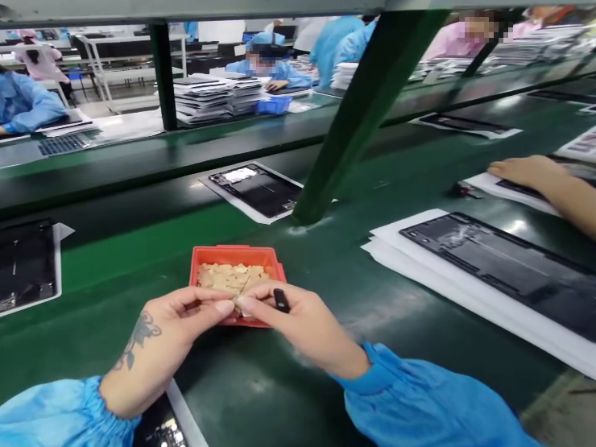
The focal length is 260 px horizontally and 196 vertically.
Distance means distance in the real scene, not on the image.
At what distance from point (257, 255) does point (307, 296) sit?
14.2 cm

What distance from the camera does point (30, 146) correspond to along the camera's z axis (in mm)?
606

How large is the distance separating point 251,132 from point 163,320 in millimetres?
1134

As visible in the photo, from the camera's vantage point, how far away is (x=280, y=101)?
3.695 ft

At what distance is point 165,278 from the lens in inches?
15.30

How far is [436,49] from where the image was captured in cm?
211.0

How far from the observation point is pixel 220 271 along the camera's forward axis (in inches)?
16.43

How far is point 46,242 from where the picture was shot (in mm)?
371

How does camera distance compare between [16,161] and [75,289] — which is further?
[16,161]

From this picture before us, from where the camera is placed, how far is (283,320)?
266 millimetres

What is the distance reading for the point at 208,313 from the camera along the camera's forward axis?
0.231 metres

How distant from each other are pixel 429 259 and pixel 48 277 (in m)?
0.636

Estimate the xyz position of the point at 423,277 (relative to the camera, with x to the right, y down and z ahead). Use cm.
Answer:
(17.3, 10.4, 50.9)

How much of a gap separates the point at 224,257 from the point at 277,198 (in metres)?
0.278

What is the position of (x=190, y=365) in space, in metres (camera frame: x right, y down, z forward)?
(-0.130, 0.235, 0.319)

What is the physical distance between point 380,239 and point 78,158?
964 mm

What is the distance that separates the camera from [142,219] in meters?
0.477

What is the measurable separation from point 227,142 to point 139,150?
402 mm

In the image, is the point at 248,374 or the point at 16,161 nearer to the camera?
the point at 248,374

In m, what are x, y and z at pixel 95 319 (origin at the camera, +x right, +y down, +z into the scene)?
(-0.276, 0.188, 0.308)
